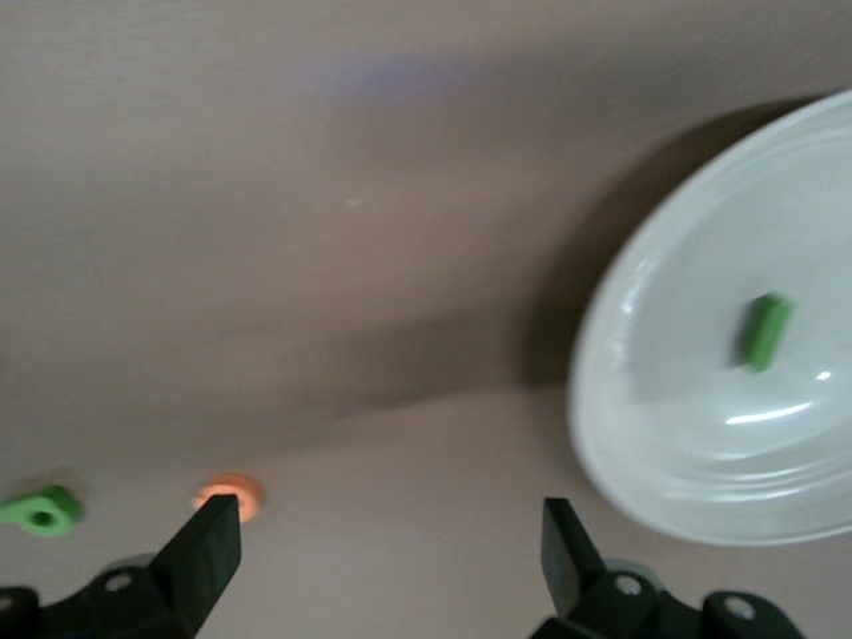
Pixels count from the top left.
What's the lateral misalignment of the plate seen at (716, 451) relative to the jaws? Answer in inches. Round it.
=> Right 6in
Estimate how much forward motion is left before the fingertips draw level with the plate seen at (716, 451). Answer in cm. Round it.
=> 7cm
